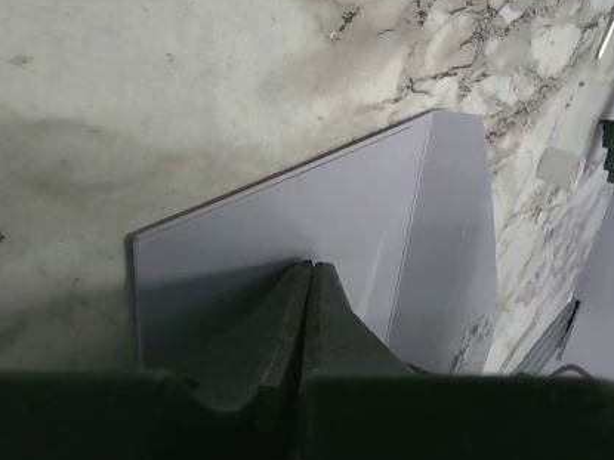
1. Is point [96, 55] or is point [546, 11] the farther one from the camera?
Point [546, 11] is the farther one.
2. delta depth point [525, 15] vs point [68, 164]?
Something like 12.8 cm.
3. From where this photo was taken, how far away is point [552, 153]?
Around 32.0 cm.
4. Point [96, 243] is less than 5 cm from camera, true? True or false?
false
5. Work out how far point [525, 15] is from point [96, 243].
Roughly 18.8 cm in a straight line.
